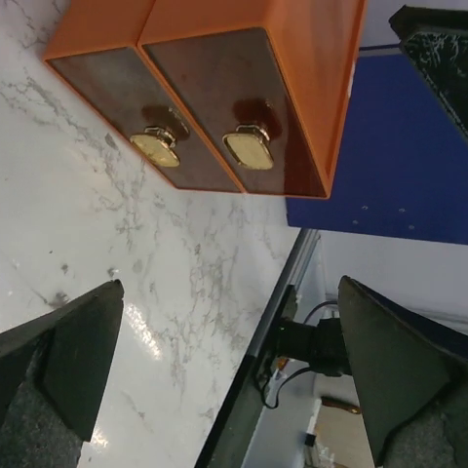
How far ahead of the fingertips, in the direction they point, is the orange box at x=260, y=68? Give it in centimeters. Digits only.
10.2

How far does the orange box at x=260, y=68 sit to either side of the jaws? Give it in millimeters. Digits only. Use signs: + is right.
+16

